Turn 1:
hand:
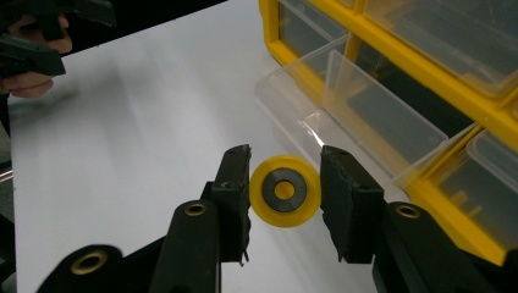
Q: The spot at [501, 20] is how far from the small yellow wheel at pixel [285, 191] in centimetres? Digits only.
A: 15
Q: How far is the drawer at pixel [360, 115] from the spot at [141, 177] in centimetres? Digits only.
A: 23
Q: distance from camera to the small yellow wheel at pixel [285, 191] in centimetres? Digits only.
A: 9
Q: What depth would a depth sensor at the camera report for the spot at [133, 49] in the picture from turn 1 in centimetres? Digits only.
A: 41
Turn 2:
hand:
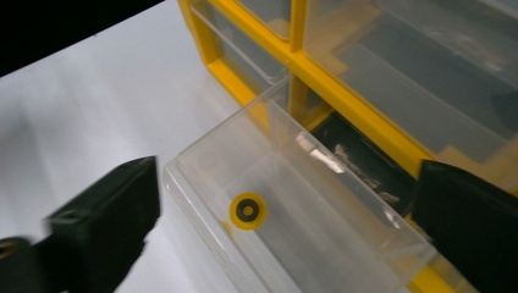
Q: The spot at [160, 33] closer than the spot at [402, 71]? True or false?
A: False.
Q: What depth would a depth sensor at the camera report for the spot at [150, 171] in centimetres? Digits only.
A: 8
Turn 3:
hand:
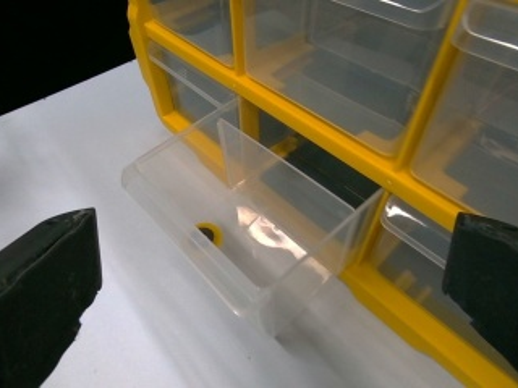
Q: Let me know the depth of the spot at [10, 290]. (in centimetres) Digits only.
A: 5
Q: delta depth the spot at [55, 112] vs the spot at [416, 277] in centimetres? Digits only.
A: 19
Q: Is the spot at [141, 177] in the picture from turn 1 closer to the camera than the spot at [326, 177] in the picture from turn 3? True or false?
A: False.
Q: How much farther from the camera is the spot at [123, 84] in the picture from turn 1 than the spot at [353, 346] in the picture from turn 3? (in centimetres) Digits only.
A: 12
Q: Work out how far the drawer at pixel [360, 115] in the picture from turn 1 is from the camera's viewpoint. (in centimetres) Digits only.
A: 24
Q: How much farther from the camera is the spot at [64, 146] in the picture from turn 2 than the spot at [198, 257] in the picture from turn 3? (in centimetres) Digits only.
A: 11
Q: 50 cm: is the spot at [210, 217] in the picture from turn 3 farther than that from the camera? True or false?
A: False.
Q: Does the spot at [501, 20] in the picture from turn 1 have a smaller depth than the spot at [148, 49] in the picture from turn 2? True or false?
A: True.
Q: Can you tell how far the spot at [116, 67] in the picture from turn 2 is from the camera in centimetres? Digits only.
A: 33
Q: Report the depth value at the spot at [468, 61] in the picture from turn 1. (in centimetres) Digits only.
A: 16
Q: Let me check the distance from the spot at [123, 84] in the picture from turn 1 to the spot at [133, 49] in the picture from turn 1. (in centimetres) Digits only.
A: 8
